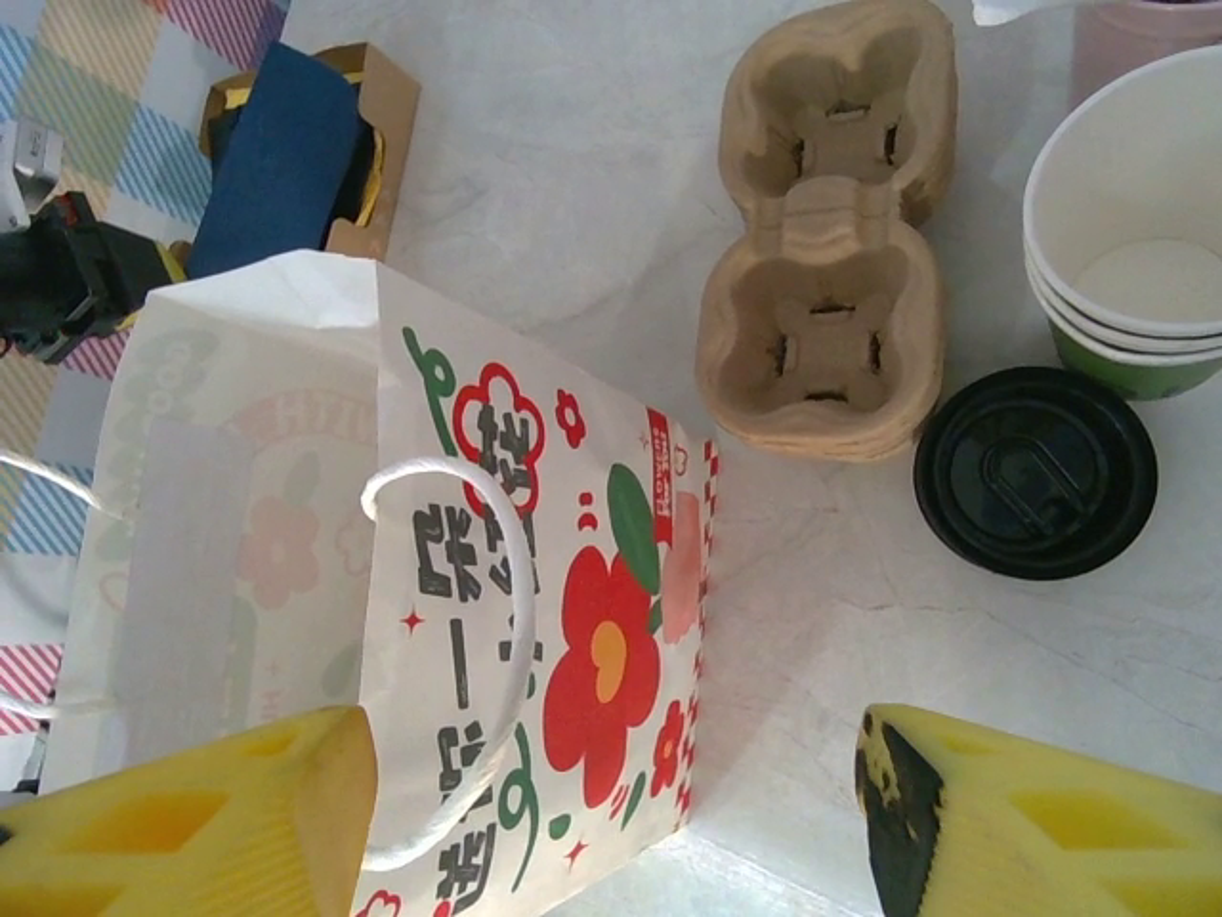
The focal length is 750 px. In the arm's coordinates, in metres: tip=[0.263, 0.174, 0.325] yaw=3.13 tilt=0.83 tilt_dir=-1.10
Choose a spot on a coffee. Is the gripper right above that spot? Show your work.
Coffee: at (1033, 472)
Spot straight below the gripper: (909, 677)
Error right in the image ≈ 0.065 m
Error up in the image ≈ 0.087 m
Image right, in the arm's axes = (cos(yaw), sin(yaw)) = (cos(3.13), sin(3.13)) = (-1.000, 0.012)
Image up, in the arm's axes = (-sin(yaw), cos(yaw)) = (-0.012, -1.000)
Move = error right · image right + error up · image up = 0.065 · (-1.000, 0.012) + 0.087 · (-0.012, -1.000) = (-0.066, -0.086) m
New position = tip + move = (0.263, 0.174) + (-0.066, -0.086) = (0.197, 0.088) m
Length of the move = √((-0.066)² + (-0.086)²) = 0.108 m
Lined up (within 0.02 m)? 0.108 ≥ 0.02, so no
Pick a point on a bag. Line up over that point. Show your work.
Bag: at (249, 497)
Spot straight below the gripper: (909, 677)
Error right in the image ≈ -0.218 m
Error up in the image ≈ 0.074 m
Image right, in the arm's axes = (cos(yaw), sin(yaw)) = (cos(3.13), sin(3.13)) = (-1.000, 0.012)
Image up, in the arm's axes = (-sin(yaw), cos(yaw)) = (-0.012, -1.000)
Move = error right · image right + error up · image up = -0.218 · (-1.000, 0.012) + 0.074 · (-0.012, -1.000) = (0.217, -0.077) m
New position = tip + move = (0.263, 0.174) + (0.217, -0.077) = (0.480, 0.097) m
Length of the move = √(0.217² + (-0.077)²) = 0.230 m
Lined up already (within 0.02 m)? 0.230 ≥ 0.02, so no
